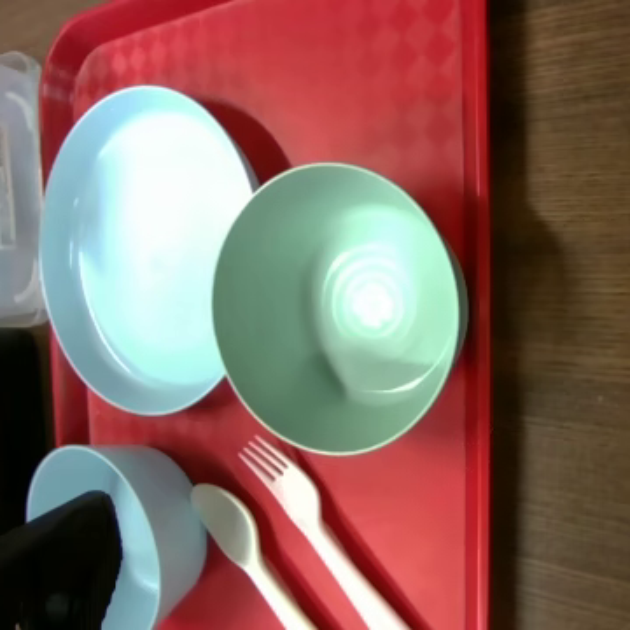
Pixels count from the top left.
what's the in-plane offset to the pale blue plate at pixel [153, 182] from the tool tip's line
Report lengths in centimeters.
Left 14.3 cm; up 0.2 cm.
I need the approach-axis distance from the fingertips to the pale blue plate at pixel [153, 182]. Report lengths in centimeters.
26.6 cm.
